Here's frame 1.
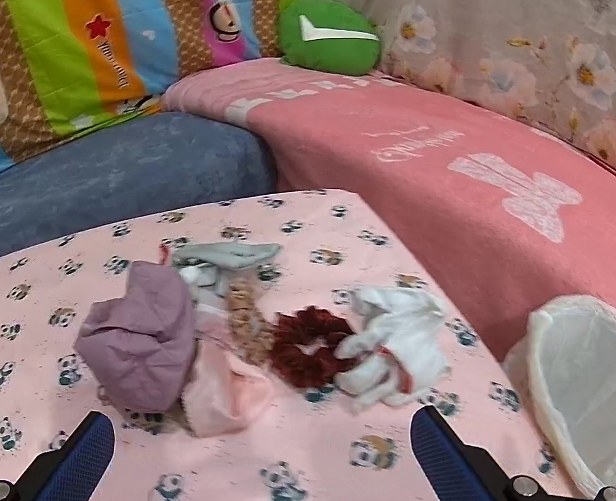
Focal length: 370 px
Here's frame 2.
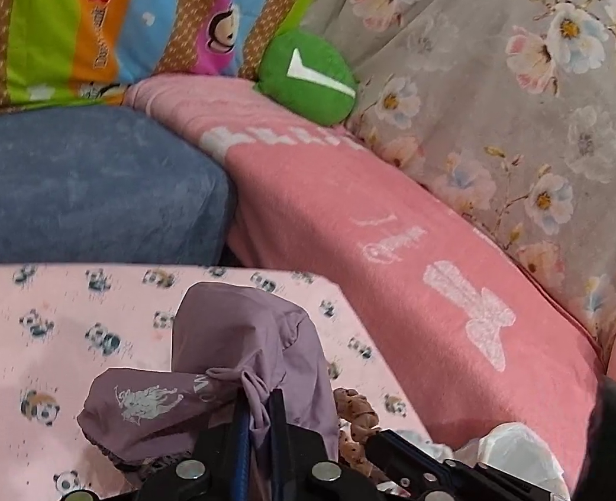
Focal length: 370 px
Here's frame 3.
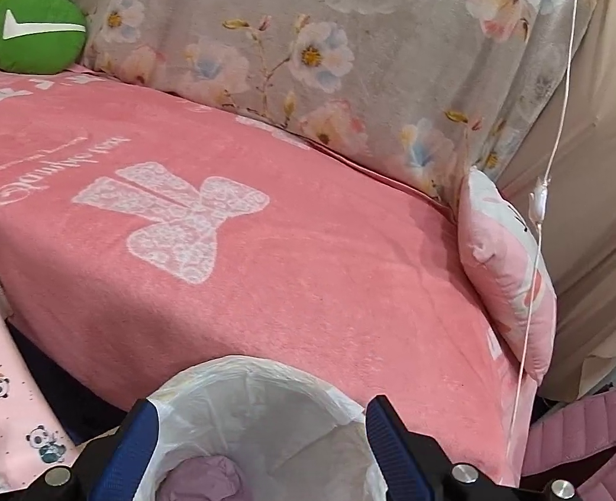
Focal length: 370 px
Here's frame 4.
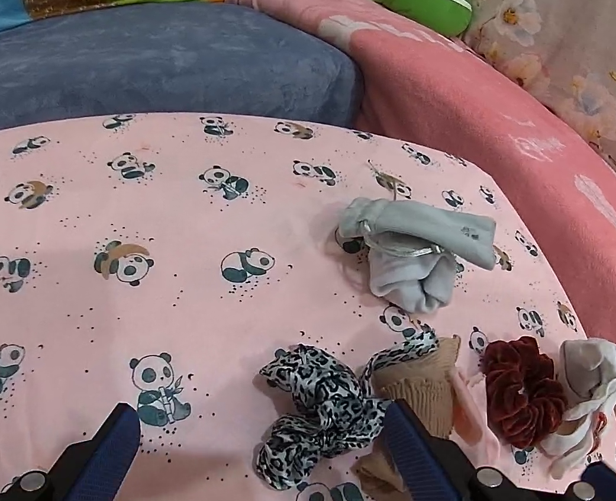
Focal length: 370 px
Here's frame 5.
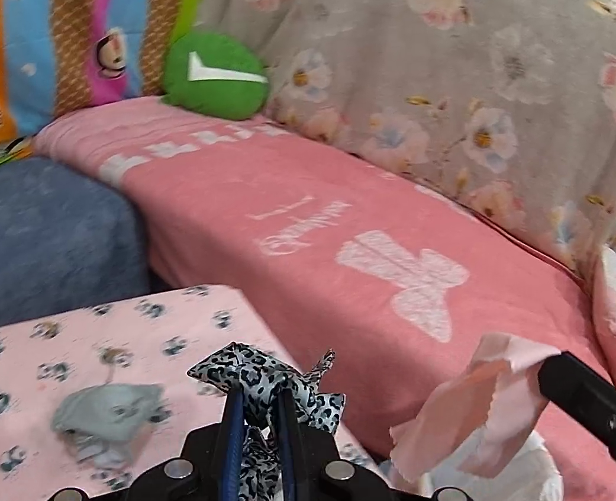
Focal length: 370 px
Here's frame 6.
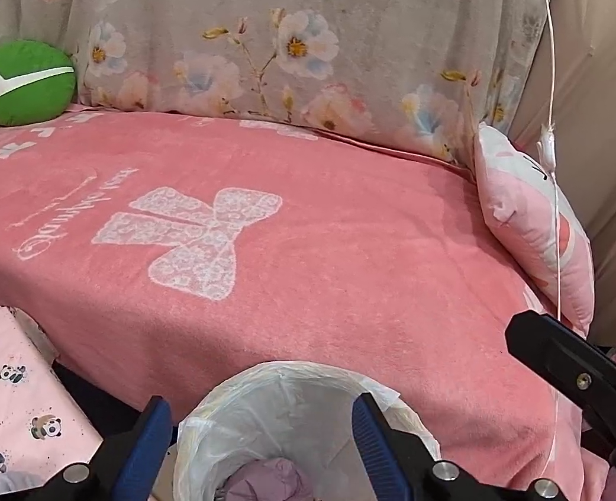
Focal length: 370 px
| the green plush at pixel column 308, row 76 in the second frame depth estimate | 43 inches. |
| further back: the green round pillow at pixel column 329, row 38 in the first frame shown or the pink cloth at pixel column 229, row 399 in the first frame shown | The green round pillow. |
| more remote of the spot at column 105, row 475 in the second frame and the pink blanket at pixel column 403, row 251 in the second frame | The pink blanket at pixel column 403, row 251 in the second frame. |
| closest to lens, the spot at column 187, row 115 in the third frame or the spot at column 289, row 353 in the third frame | The spot at column 289, row 353 in the third frame. |
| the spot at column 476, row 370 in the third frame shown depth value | 19 inches. |
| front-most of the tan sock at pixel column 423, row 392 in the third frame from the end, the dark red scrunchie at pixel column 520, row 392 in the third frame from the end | The tan sock. |
